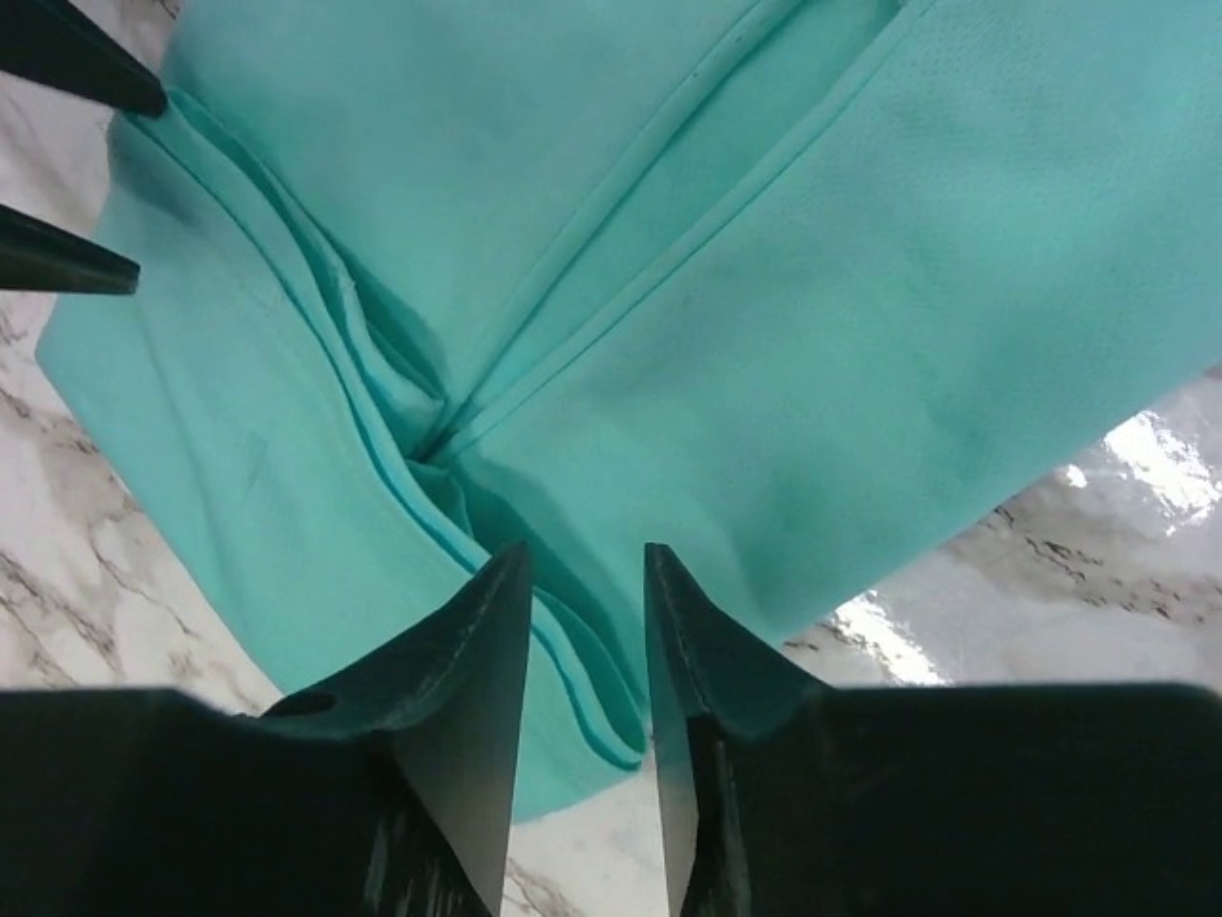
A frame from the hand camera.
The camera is 176 mm above the work surface.
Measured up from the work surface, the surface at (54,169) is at 0 mm.
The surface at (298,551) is 23 mm above the work surface.
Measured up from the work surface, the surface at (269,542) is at 23 mm.
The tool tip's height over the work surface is 50 mm.
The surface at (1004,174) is 0 mm above the work surface.
